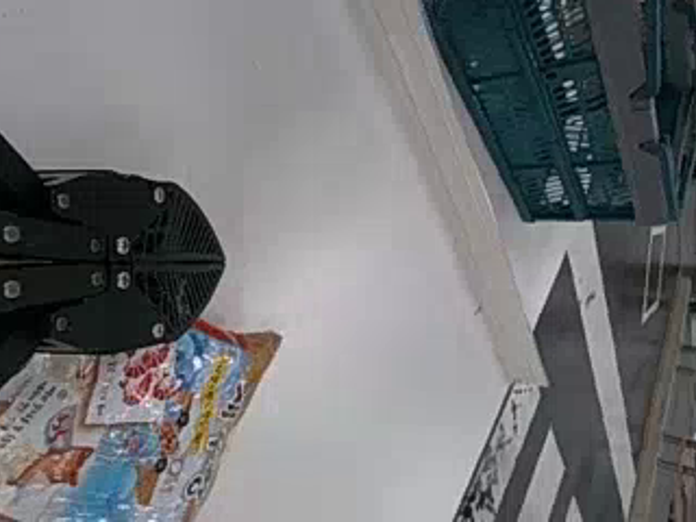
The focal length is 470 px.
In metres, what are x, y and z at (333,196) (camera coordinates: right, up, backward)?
(-0.010, 0.045, -0.329)

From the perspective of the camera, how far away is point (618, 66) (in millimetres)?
333

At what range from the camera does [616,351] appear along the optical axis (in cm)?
427.5

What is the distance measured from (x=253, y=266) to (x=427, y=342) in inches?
8.10

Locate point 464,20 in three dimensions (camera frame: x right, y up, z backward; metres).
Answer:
(0.093, 0.193, -0.373)

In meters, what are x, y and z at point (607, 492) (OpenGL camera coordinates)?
(2.472, -2.207, -4.380)

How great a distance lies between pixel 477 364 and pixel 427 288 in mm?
137

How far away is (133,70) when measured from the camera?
0.739 ft

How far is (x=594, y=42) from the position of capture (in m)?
0.329

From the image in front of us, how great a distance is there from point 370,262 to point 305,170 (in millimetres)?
92

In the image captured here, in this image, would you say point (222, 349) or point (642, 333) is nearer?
point (222, 349)

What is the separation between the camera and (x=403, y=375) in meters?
0.404

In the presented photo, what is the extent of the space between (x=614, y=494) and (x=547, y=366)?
2830 mm

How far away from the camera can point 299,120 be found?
0.989ft

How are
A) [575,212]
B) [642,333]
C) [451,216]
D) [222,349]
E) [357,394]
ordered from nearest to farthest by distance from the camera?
[222,349] < [357,394] < [451,216] < [575,212] < [642,333]

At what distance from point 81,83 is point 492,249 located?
349mm

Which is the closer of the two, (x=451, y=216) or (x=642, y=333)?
(x=451, y=216)

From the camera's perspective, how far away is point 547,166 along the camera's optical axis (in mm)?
479

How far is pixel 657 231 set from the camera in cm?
551.4

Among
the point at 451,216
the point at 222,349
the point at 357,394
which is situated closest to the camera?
the point at 222,349

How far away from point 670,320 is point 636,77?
774.5 cm

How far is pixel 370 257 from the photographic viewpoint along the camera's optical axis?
36.1 cm
